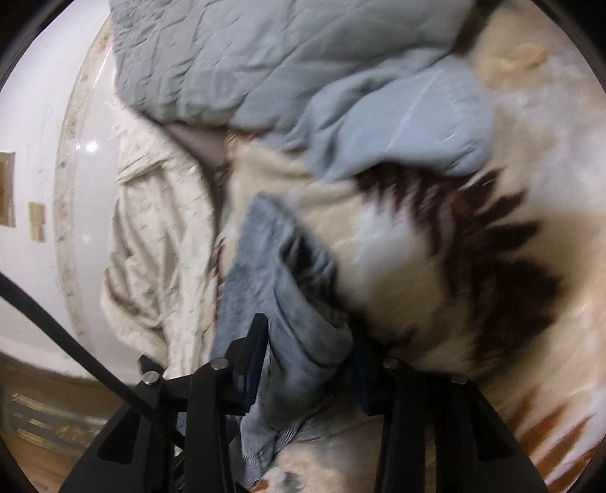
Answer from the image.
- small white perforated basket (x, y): No small white perforated basket in view.
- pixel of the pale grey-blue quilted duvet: (x=287, y=61)
